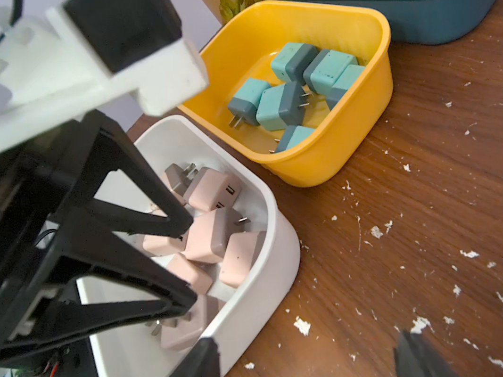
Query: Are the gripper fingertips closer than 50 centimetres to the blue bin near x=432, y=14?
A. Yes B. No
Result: A
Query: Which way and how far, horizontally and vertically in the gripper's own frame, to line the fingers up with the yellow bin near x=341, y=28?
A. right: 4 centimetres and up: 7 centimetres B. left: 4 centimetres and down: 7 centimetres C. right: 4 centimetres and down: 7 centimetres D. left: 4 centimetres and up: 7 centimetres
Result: A
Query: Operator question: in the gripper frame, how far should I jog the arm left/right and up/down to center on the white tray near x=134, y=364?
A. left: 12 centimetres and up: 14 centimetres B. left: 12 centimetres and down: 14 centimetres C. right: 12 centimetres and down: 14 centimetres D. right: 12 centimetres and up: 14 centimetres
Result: B
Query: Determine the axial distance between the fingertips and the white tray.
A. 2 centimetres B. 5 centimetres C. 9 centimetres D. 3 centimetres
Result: C
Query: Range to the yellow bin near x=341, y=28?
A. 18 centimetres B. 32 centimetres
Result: B
